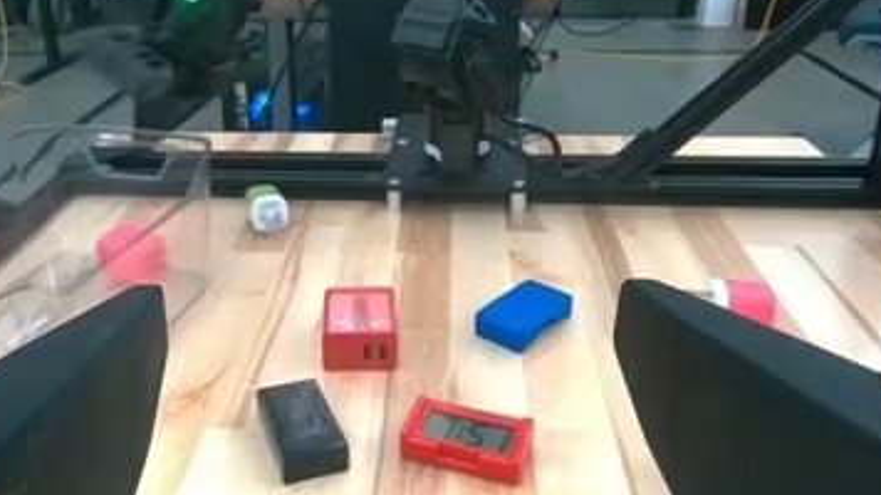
Suppose a calibration error shifted a marker from the blue block located at (530, 308) to the red block located at (360, 308). In which direction is the shift, left or right?

Left

If you read the image row by row starting at the bottom edge, which of the blue block located at (530, 308) or the digital display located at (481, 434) comes up first?

The digital display

An arrow in the image starts at the blue block located at (530, 308) and ends at the red block located at (360, 308). Ignoring vertical movement, which way does it point, left or right?

Left

